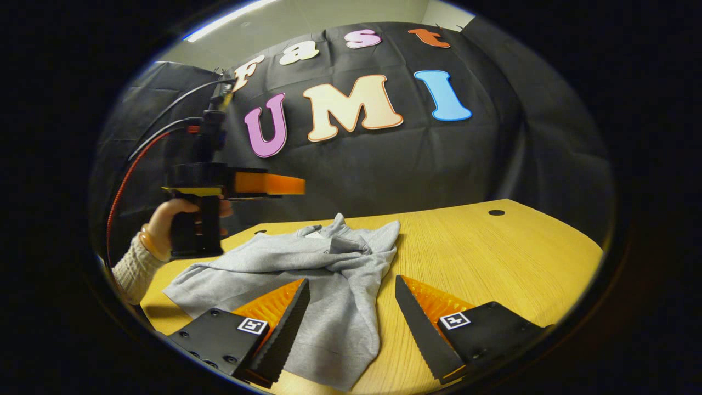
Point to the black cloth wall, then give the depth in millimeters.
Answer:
(439,164), 555 millimeters

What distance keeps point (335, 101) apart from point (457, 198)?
0.629 metres

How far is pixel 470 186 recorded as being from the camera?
1.774 feet

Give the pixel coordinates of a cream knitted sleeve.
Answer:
[131,271]

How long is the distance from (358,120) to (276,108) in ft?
1.322

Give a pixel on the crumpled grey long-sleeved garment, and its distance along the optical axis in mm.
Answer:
[324,275], 275 mm

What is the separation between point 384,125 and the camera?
1.867 feet

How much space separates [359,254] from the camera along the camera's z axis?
0.881 ft

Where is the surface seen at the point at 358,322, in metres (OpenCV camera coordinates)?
(0.008, 0.149, 0.151)

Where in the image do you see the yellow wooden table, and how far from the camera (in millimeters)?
(493, 258), 216 millimeters

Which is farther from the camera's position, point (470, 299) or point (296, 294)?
point (470, 299)

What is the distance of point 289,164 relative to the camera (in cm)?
70.1

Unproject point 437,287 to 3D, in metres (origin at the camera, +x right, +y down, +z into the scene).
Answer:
(0.119, 0.135, 0.197)

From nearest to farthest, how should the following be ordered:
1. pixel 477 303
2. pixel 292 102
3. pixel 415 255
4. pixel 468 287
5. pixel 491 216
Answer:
pixel 477 303, pixel 468 287, pixel 415 255, pixel 491 216, pixel 292 102

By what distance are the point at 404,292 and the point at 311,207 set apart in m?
0.644

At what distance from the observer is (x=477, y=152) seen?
0.501 m

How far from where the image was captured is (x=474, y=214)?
439mm

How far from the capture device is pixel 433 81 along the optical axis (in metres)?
0.471

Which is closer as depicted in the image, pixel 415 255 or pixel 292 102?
pixel 415 255

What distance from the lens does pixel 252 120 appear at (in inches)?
27.27

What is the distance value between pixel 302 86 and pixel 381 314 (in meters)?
0.888
